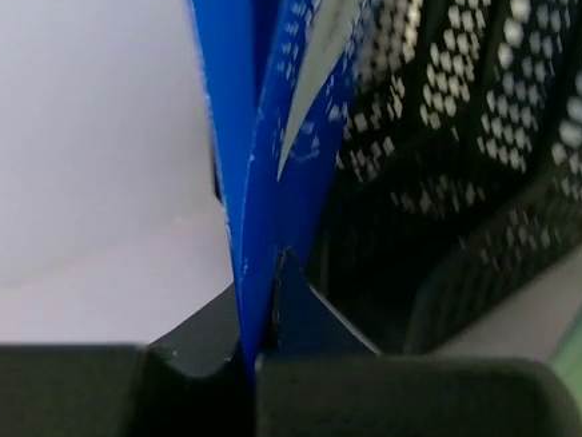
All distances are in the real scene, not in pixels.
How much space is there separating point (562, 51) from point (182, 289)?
1.306ft

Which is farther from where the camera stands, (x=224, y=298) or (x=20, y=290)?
(x=20, y=290)

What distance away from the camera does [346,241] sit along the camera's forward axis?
386 millimetres

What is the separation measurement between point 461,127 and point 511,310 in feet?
0.676

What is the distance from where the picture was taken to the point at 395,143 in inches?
22.72

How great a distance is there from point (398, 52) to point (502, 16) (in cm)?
11.0

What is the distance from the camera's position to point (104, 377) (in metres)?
0.034

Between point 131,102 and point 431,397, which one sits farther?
point 131,102

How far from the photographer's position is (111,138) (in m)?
0.441

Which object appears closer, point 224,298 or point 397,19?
point 224,298

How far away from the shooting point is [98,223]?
48.6cm

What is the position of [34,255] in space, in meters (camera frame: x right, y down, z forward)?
(-0.227, 0.033, 0.463)

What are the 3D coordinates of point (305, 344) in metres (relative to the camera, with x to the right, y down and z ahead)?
(0.002, 0.020, 0.083)

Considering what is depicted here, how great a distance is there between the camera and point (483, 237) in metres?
0.309

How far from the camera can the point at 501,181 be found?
0.521 m

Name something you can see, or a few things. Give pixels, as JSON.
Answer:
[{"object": "blue folder", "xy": [259, 139]}, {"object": "black mesh rack", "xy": [499, 139]}, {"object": "pale strip", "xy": [333, 19]}]

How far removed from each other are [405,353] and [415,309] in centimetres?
3.8

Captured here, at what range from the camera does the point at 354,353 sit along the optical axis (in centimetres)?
7.9
